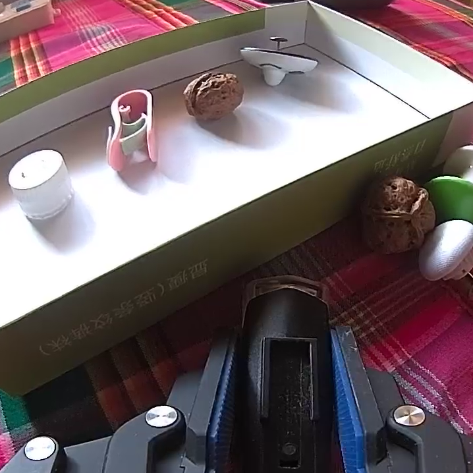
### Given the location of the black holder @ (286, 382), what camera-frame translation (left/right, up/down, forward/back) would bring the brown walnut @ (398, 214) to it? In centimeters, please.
3.8cm to the left / 4.5cm down / 3.3cm back

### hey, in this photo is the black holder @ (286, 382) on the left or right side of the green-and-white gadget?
left

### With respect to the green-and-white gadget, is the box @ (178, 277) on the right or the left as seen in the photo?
left

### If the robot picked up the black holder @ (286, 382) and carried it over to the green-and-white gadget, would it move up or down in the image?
up

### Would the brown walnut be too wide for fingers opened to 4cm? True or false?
false

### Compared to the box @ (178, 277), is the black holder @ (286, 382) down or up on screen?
down

